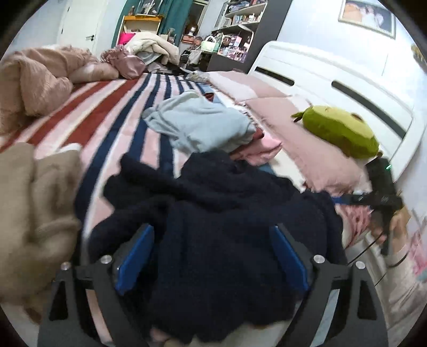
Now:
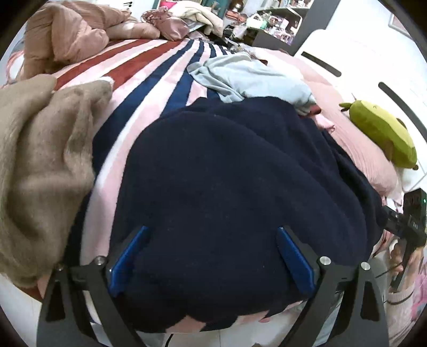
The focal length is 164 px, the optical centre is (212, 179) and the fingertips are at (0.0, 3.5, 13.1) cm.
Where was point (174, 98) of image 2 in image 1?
[131, 153]
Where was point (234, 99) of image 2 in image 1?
[182, 143]
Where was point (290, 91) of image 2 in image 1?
[229, 128]
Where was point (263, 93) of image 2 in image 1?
[204, 134]
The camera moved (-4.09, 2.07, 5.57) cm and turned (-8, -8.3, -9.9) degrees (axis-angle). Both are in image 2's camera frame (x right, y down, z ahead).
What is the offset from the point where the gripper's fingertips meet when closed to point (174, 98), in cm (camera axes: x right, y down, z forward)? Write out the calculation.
In image 1: (131, 153)
Lens distortion: too large to triangulate
Depth by eye ≈ 25.9 cm
Right of the camera ≈ -6.7 cm
Down from the camera ≈ -14.4 cm
Offset = (right, down, depth) - fingertips = (-6.7, -14.4, 25.9) - (0.0, 3.5, 13.1) = (-6.7, -17.9, 12.8) cm
Between the fingers? no
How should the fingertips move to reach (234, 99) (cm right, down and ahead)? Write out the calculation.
In image 1: (182, 143)
Lens distortion: too large to triangulate
Depth by eye ≈ 28.5 cm
Right of the camera ≈ 4.2 cm
Down from the camera ≈ -15.4 cm
Offset = (right, down, depth) - fingertips = (4.2, -15.4, 28.5) - (0.0, 3.5, 13.1) = (4.2, -18.9, 15.4) cm
Between the fingers? no
